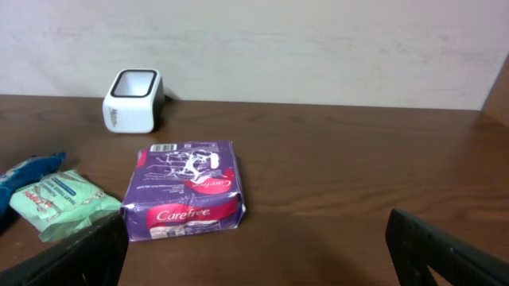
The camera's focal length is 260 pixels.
Would cropping away the right half of this picture keep the pale green packet at (60, 202) in view? Answer in JSON.
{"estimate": "yes"}
If I rotate the picture 90 degrees clockwise, is the gripper below or above the pale green packet at (60, 202)? Answer in JSON.
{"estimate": "below"}
